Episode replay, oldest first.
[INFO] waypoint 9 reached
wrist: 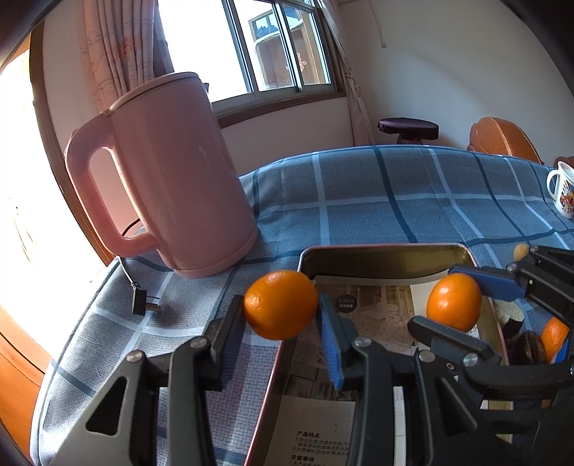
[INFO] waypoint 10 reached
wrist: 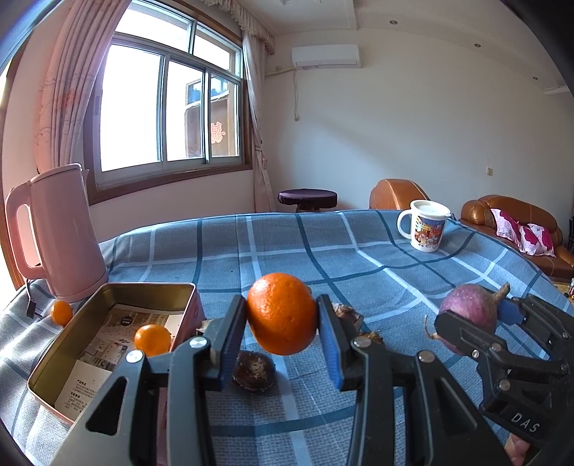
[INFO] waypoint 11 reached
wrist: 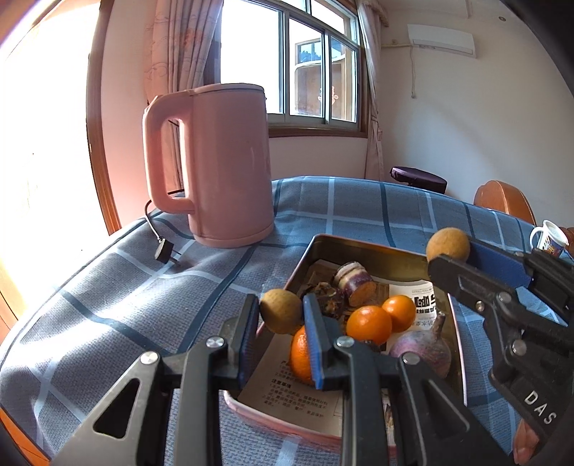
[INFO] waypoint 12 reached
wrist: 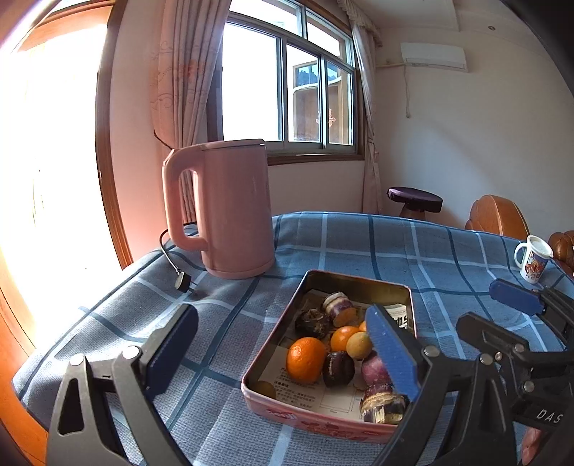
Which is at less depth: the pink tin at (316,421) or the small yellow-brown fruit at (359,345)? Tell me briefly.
The pink tin is in front.
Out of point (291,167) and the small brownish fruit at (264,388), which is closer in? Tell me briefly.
The small brownish fruit at (264,388) is nearer.
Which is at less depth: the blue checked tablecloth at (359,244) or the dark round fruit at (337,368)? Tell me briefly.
That's the dark round fruit.
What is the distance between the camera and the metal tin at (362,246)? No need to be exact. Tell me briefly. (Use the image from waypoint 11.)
About 235 mm.
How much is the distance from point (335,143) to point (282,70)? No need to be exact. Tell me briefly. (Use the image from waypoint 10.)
I get 1155 mm.
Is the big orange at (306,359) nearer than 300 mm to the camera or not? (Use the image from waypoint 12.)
Yes
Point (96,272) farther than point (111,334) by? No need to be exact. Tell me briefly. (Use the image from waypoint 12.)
Close to 562 mm.
